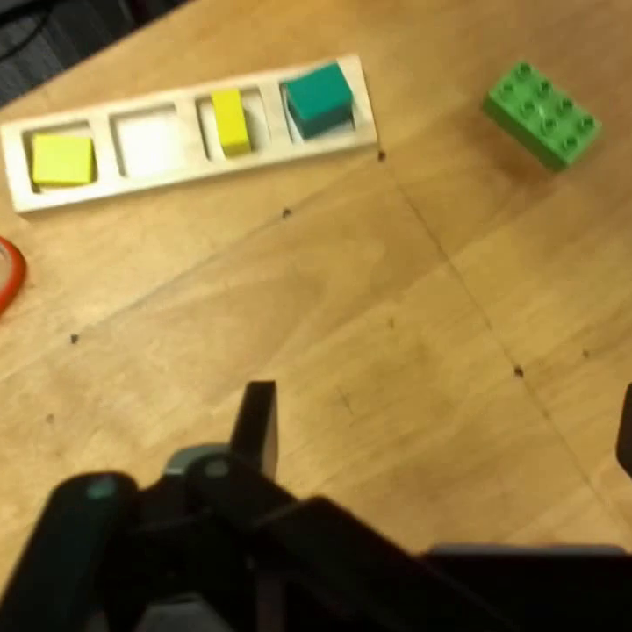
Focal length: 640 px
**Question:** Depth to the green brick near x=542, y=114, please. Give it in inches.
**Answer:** 14.8 in

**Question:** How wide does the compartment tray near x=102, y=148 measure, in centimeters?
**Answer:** 5.6 cm

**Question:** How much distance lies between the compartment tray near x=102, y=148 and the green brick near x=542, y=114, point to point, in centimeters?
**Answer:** 25.7 cm

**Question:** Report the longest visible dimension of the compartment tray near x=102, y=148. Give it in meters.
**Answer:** 0.215 m

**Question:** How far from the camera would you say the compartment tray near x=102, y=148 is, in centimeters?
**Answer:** 37.2 cm

